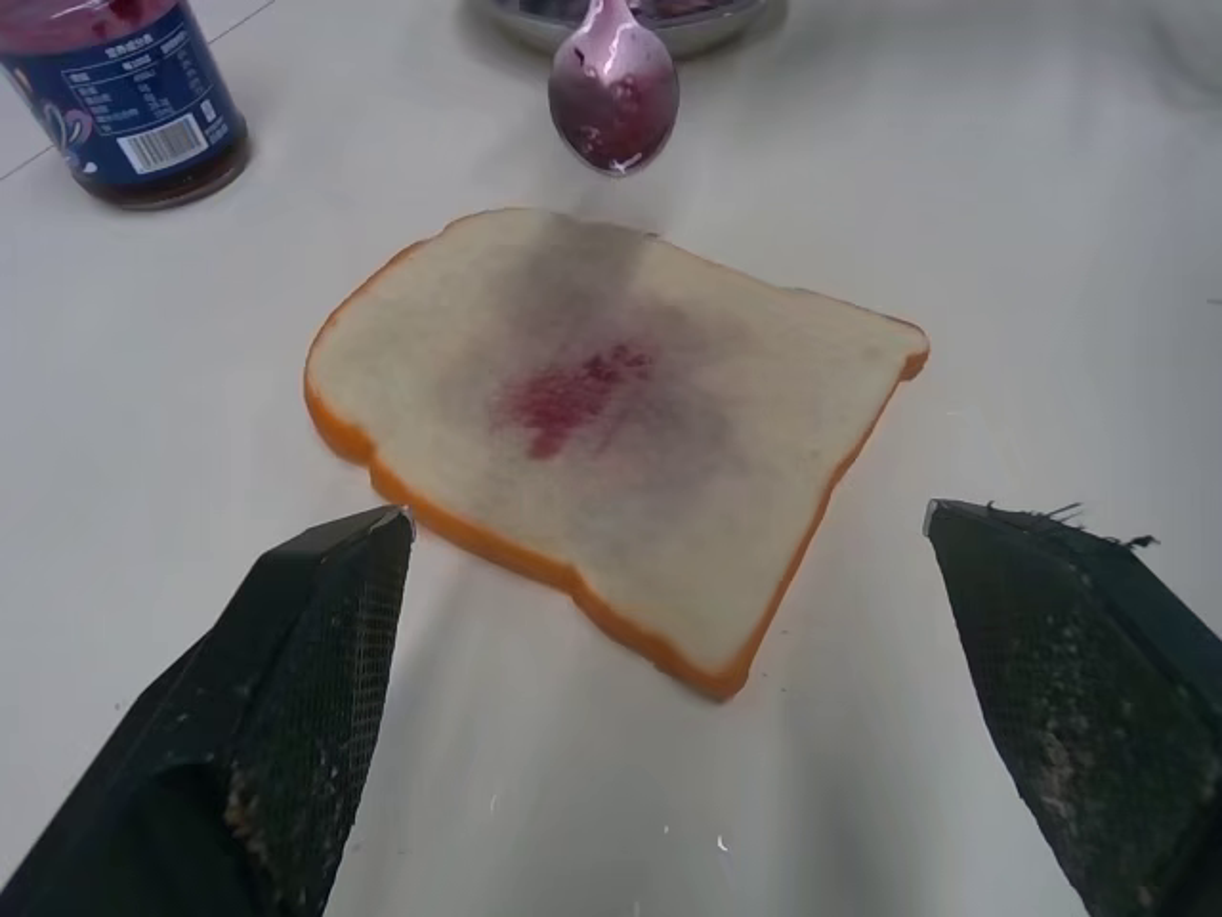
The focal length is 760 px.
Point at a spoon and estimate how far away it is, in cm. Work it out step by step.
Position in the image: (613, 85)
Endpoints: (567, 40), (663, 146)
Apparent size = sqrt((663 - 567)^2 + (146 - 40)^2) = 143 px
True size: about 2.8 cm
Depth = focal length * true size / apparent size = 760 * 2.8 / 143 = 14.9 cm
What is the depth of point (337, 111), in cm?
28.2
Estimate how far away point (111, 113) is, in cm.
22.3
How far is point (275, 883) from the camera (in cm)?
6.1
